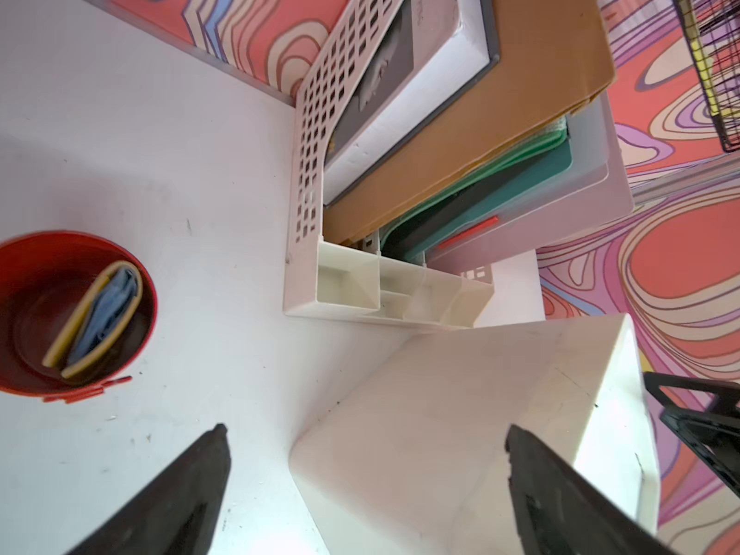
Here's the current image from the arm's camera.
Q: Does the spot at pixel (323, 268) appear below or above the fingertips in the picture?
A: Above.
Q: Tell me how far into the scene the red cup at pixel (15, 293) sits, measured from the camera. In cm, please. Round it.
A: 22
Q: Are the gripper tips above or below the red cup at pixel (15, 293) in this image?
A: Below.
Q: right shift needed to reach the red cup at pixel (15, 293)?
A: No.
